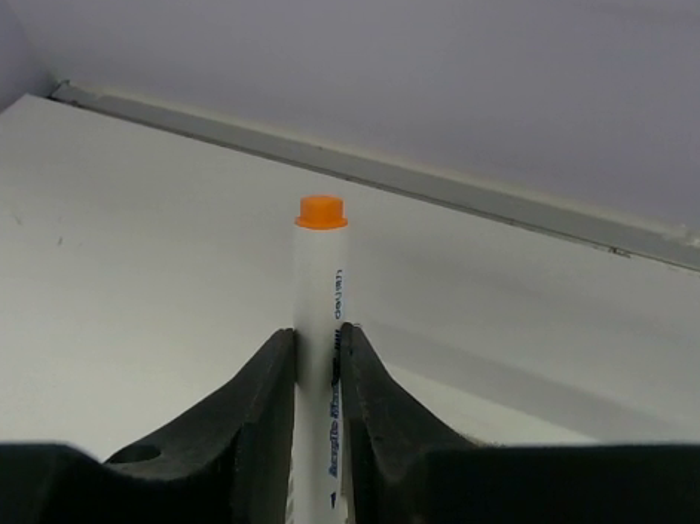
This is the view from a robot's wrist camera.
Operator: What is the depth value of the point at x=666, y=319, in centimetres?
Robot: I'd estimate 35.7 centimetres.
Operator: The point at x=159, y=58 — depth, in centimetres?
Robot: 53.7 centimetres.
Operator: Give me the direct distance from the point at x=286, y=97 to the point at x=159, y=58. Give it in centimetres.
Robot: Around 13.5 centimetres.
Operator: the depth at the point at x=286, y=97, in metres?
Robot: It's 0.500 metres away.
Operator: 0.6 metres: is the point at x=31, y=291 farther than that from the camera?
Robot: No.
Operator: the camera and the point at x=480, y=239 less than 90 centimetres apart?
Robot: Yes.
